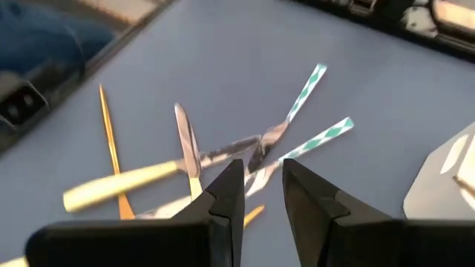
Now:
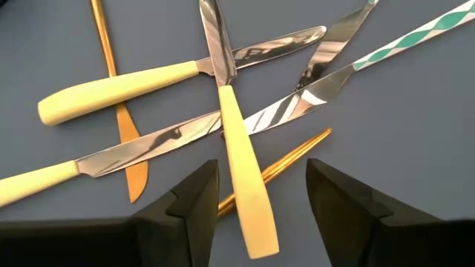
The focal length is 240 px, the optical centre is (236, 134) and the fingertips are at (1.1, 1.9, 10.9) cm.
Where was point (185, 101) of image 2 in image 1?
[166, 189]
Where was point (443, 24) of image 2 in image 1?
[330, 135]
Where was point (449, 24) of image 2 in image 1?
[333, 134]
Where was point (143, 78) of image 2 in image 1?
[139, 176]
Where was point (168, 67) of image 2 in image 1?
[155, 166]
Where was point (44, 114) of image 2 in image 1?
[68, 203]
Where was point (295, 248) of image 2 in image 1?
out of view
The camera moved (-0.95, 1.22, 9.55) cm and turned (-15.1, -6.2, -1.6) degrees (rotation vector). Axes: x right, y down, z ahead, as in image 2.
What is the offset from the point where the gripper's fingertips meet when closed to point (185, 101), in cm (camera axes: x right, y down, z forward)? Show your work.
Match in image 1: (166, 189)
Lens distortion: small
Corrected for the turn = (166, 189) rotated by (15.1, 6.2, 1.6) degrees = (194, 123)
Parallax in y = 123 − 101 = 22 px
Pixels from centre = 123 − 134 = -11 px
Depth = (focal length × move down − pixels from centre × move ahead) / parallax = (240 × 1.22 − (-11) × 9.55) / 22 = (292.8 − (-105.05)) / 22 = 397.85 / 22 = 18.1 cm
Right of the camera = (x − centre x) × depth / focal length = (185 − 236) × 18.1 / 240 = -3.8 cm
Down from the camera = (y − centre y) × depth / focal length = (101 − 134) × 18.1 / 240 = -2.5 cm
From the fingertips = (right, down, depth) − fingertips = (-3.8, -2.5, 18.1) − (1.1, 1.9, 10.9) = (-4.9, -4.4, 7.2) cm
If I closed now, would that point be between the fingertips? no
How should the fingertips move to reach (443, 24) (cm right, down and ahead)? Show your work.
Match in image 1: (330, 135)
Lens distortion: small
Corrected for the turn = (330, 135) rotated by (15.1, 6.2, 1.6) degrees = (366, 72)
Parallax in x = 366 − 443 = -77 px
Pixels from centre = 366 − 236 = 130 px
Depth = (focal length × move right − pixels from centre × move ahead) / parallax = (240 × (-0.95) − 130 × 9.55) / (-77) = (-228 − 1241.5) / (-77) = -1469.5 / (-77) = 19.1 cm
Right of the camera ≈ 16.8 cm
Down from the camera ≈ -8.9 cm
From the fingertips = (right, down, depth) − fingertips = (16.8, -8.9, 19.1) − (1.1, 1.9, 10.9) = (15.7, -10.8, 8.2) cm
If I closed now, would that point be between the fingertips? no
